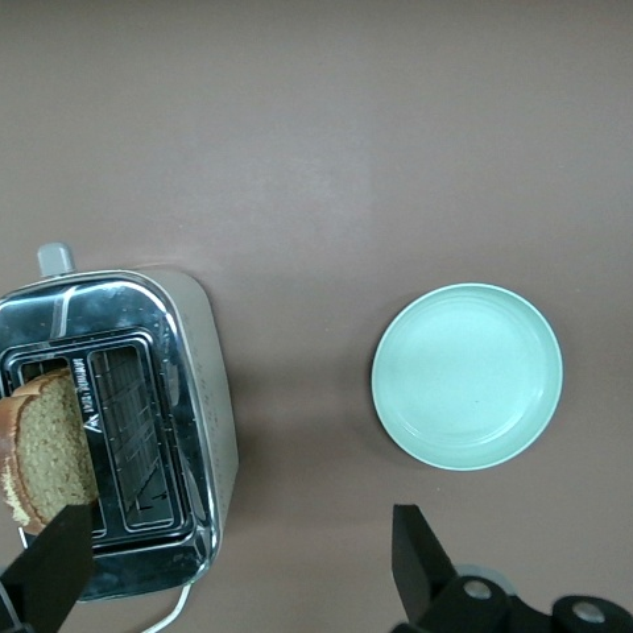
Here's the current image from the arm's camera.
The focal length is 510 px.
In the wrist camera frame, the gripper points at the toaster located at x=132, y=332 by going up.
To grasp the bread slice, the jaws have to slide left.
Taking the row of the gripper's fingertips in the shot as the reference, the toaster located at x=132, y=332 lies above it.
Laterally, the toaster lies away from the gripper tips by 9.2cm to the left.
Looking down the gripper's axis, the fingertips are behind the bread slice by 18.1cm.
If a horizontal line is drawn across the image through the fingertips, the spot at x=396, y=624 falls below it.
